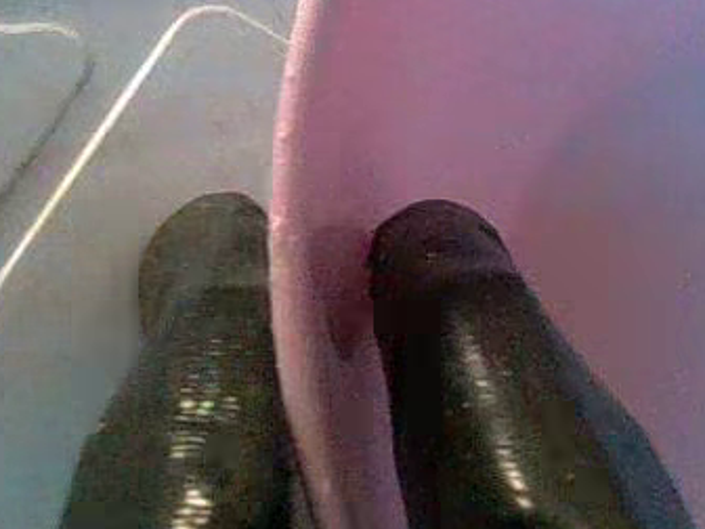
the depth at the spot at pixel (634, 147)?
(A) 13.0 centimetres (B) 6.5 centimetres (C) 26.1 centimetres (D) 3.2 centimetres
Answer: (A) 13.0 centimetres
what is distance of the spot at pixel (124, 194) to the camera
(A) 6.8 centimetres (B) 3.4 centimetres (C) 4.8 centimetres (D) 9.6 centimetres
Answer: (D) 9.6 centimetres
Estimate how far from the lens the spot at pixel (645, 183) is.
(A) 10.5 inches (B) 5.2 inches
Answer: (B) 5.2 inches
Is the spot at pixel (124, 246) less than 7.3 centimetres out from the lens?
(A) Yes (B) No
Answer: (B) No
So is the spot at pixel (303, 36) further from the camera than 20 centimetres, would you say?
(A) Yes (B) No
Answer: (B) No
